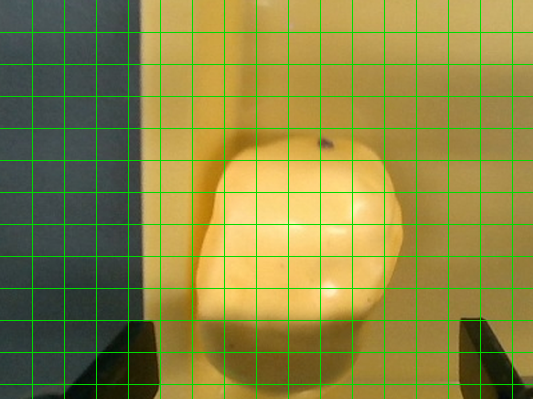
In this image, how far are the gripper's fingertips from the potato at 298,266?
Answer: 4.1 cm
